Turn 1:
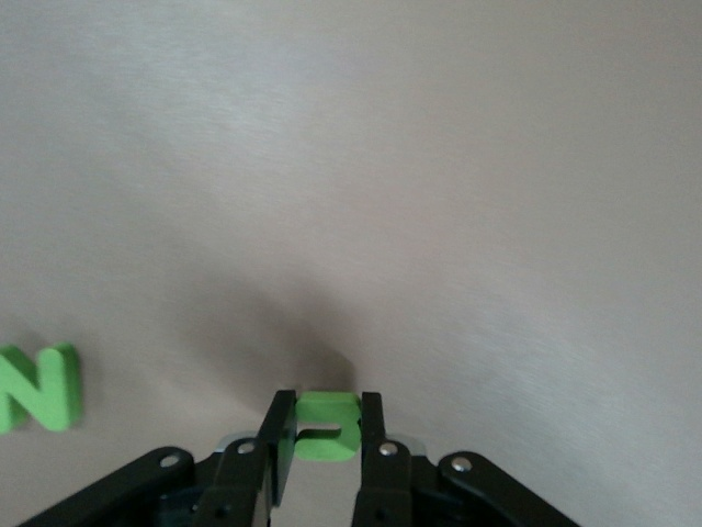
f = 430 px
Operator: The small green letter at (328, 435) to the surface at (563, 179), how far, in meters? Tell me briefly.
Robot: Approximately 0.133 m.
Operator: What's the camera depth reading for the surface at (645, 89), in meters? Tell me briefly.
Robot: I'd say 0.165 m.
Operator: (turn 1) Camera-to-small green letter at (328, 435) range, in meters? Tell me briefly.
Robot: It's 0.153 m away.
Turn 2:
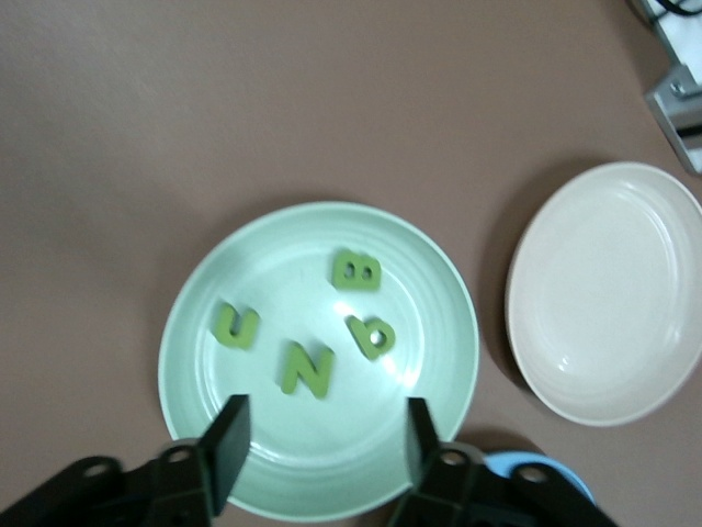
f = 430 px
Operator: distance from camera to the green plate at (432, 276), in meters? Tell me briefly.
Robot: Around 0.282 m.
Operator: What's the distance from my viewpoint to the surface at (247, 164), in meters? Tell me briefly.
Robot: Close to 0.259 m.
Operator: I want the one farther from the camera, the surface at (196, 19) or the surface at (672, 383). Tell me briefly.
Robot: The surface at (672, 383) is more distant.
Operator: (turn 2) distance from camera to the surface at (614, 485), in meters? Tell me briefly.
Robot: Approximately 0.368 m.
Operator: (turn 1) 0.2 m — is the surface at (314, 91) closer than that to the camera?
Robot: yes
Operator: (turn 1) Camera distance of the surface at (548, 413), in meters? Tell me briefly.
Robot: I'd estimate 0.177 m.
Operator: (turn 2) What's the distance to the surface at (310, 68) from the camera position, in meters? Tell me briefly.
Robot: Its depth is about 0.264 m.
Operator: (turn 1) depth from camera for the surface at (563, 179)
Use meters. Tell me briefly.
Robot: Its depth is about 0.167 m.
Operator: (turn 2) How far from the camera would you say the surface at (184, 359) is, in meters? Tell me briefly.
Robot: That's 0.245 m.
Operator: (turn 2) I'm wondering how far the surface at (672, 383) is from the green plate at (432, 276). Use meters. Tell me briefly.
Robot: It comes to 0.245 m.
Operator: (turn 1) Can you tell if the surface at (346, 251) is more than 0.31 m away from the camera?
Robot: no
